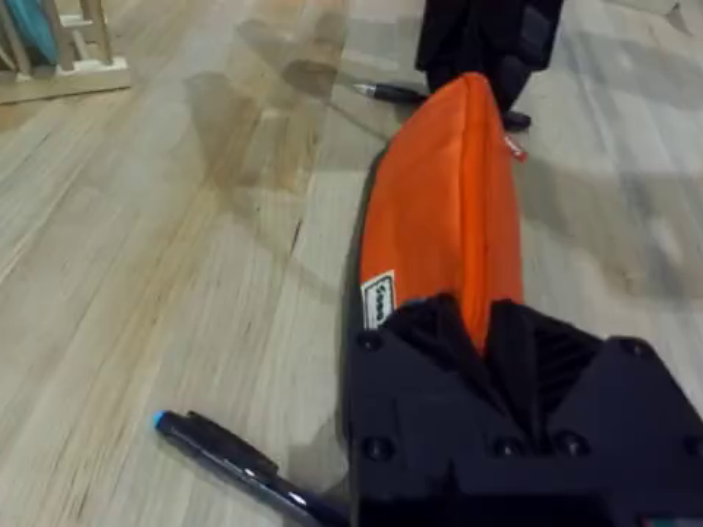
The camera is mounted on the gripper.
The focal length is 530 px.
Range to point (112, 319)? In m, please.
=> ~0.262 metres.
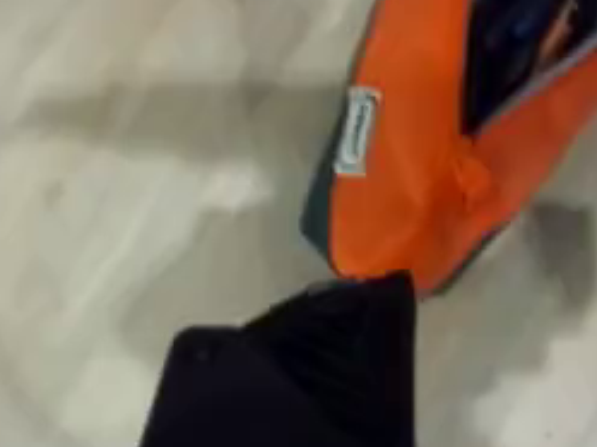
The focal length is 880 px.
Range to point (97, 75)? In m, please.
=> ~0.409 metres.
